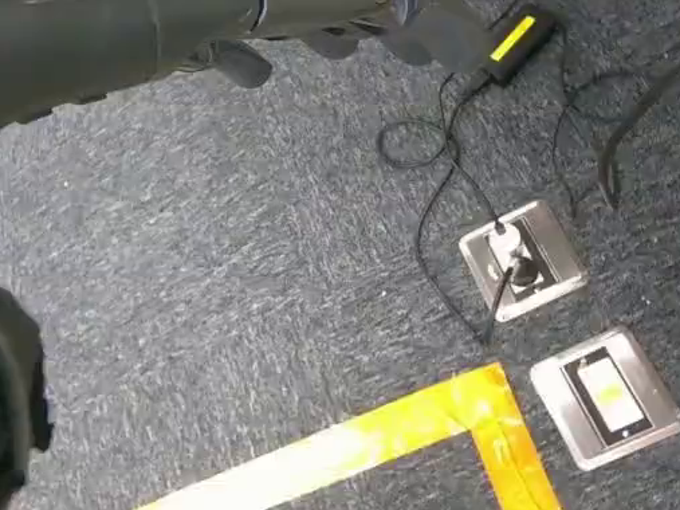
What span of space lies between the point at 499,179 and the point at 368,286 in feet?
0.683

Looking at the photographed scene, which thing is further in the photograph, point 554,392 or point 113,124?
point 113,124

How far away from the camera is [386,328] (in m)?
0.699

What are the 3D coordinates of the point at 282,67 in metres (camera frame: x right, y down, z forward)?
(-0.087, -0.284, 0.862)

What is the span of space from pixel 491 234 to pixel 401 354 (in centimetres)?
17.8

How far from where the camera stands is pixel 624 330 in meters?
0.603

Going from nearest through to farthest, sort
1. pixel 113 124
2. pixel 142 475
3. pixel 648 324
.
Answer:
pixel 648 324 → pixel 142 475 → pixel 113 124

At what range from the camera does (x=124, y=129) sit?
95.3cm

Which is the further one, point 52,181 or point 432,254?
point 52,181

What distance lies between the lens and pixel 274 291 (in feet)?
2.528

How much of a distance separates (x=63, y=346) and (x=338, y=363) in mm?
451

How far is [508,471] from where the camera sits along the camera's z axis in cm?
61.0

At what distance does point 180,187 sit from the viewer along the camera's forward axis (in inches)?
34.52

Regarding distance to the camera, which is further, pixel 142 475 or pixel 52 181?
pixel 52 181

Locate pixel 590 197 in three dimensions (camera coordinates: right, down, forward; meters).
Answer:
(0.288, -0.065, 0.649)

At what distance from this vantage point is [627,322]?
0.603m

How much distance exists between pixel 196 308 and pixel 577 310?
1.627ft

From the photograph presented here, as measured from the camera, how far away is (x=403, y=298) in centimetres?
70.0

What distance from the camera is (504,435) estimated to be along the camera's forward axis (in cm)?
61.9

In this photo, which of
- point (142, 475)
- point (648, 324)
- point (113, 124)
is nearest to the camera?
point (648, 324)

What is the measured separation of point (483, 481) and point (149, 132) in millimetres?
712

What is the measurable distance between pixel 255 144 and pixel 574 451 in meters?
0.576

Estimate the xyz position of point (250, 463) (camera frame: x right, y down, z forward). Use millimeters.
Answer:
(-111, 259, 723)
